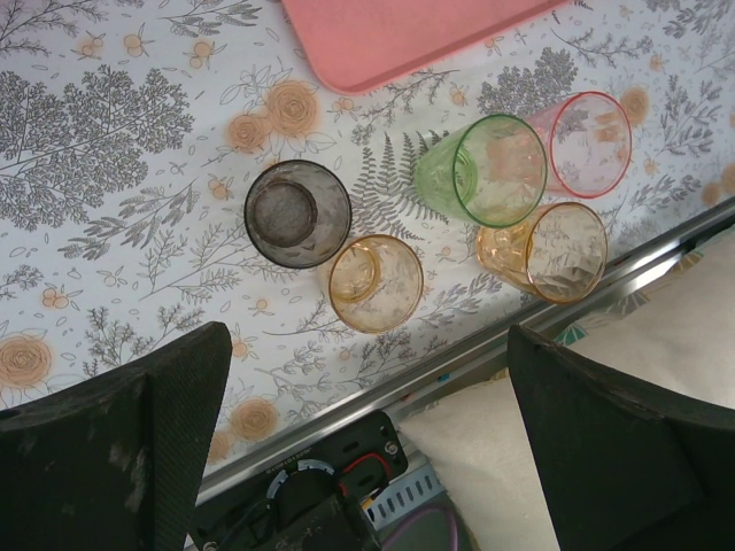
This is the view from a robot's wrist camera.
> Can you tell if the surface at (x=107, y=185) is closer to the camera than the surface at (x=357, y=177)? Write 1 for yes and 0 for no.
1
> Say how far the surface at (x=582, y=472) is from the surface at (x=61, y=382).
Estimated: 372mm.
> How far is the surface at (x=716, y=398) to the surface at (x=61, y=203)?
The distance is about 539mm.
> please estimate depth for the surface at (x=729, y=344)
Estimated at 380mm.
